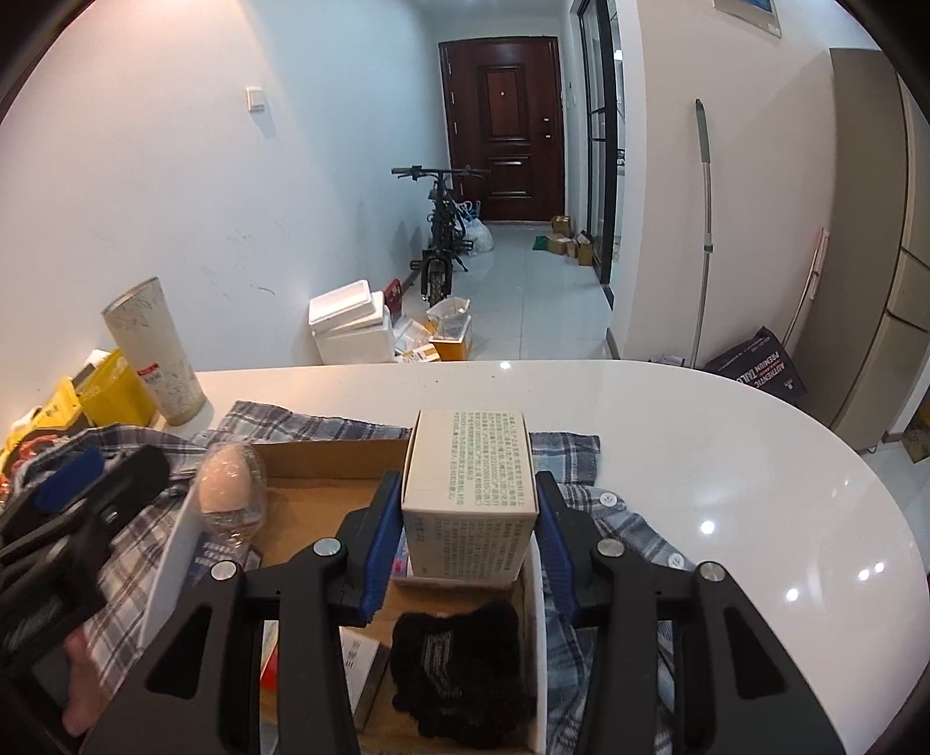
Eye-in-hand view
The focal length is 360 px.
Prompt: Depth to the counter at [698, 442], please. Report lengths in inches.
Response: approx. 10.3 inches

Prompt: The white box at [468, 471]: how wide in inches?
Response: approx. 1.6 inches

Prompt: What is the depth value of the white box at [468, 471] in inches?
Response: approx. 4.4 inches

